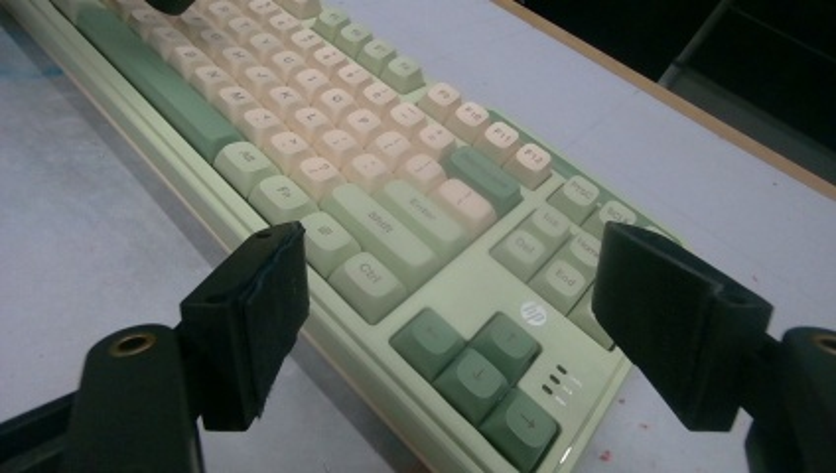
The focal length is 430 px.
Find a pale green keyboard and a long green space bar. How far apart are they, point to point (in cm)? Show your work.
Pale green keyboard: pixel (326, 168), depth ≈ 17.4 cm
Long green space bar: pixel (148, 75), depth ≈ 18.5 cm
Difference across the image ≈ 9.0 cm
Depth difference = 18.5 - 17.4 = 1.1 cm
Straight-line distance = sqrt(difference across the image^2 + depth difference^2) = sqrt(9.0^2 + 1.1^2) = 9.1 cm
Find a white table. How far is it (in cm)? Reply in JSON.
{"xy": [60, 245], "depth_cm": 15.5}
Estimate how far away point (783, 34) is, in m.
1.209
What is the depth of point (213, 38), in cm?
21.3
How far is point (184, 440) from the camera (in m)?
0.048
